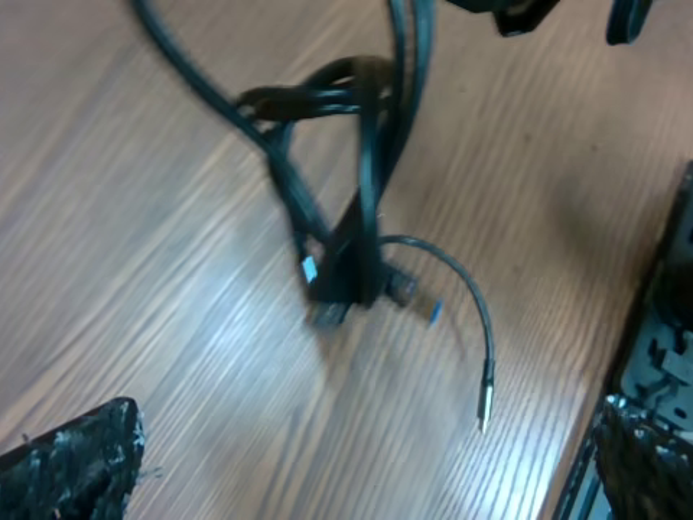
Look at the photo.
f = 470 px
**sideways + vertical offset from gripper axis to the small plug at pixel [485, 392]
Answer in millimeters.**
right: 84 millimeters / down: 178 millimeters

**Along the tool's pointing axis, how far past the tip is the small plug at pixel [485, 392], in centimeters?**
about 21.0 centimeters

